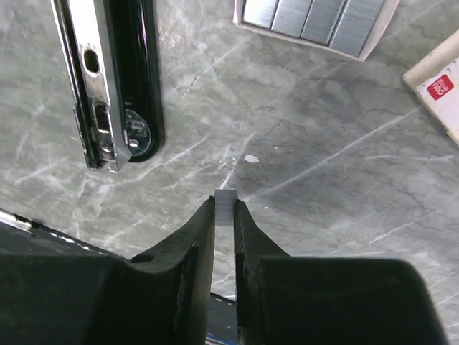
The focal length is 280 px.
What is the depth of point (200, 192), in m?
0.180
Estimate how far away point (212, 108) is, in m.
0.148
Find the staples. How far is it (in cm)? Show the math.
Position in the image: (225, 203)
Opposite edges: (225, 190), (225, 226)
Size in the image = 226 - 190 = 36 px
True size ≈ 2.1 cm
Depth = focal length · true size / size in the image = 280 · 2.1 / 36 = 16.3 cm
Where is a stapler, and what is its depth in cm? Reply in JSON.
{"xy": [107, 79], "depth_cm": 11.5}
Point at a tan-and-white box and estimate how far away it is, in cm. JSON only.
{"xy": [439, 93], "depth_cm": 11.9}
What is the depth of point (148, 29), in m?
0.124
